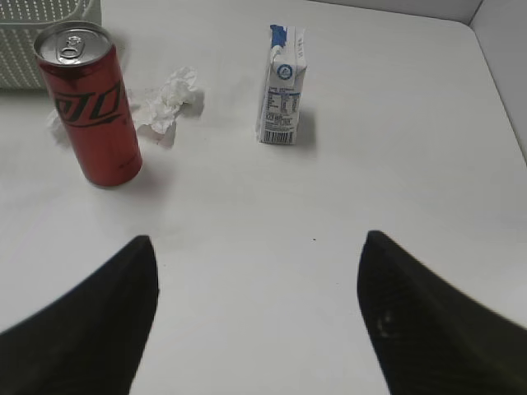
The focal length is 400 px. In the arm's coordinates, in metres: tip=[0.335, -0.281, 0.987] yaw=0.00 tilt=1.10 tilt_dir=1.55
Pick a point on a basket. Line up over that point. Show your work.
Basket: pixel (25, 24)
Where the gripper would land: below the image
Gap right in the image ≈ -0.209 m
Gap up in the image ≈ 0.296 m
Image right, in the arm's axes = (cos(yaw), sin(yaw)) = (cos(0.00), sin(0.00)) = (1.000, 0.000)
Image up, in the arm's axes = (-sin(yaw), cos(yaw)) = (0.000, 1.000)
Move = gap right · image right + gap up · image up = -0.209 · (1.000, 0.000) + 0.296 · (0.000, 1.000) = (-0.209, 0.296) m
Target = tip + move = (0.335, -0.281) + (-0.209, 0.296) = (0.126, 0.015) m
Length of the move = √((-0.209)² + 0.296²) = 0.362 m
Lined up already (within 0.02 m)? 0.362 ≥ 0.02, so no
